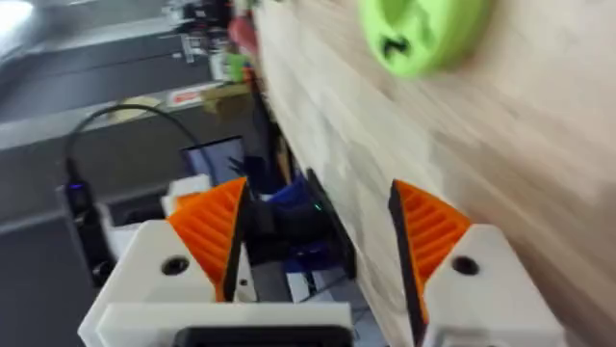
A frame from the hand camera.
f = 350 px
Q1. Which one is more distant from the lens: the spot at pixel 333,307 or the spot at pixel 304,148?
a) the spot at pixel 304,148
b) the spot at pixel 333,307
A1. a

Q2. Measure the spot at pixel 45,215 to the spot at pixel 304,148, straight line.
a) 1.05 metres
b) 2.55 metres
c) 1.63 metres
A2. b

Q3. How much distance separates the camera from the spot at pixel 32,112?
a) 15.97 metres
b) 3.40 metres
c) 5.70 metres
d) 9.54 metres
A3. b

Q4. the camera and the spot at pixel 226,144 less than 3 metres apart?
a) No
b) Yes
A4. b

